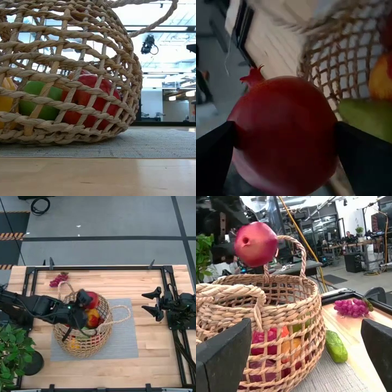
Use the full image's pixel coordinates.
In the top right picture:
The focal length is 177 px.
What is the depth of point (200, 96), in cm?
440.6
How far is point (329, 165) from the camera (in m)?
0.10
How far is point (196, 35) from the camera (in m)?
2.96
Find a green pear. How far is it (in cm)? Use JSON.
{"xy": [373, 117], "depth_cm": 24.6}
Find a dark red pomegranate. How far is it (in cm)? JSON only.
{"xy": [283, 133], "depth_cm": 9.3}
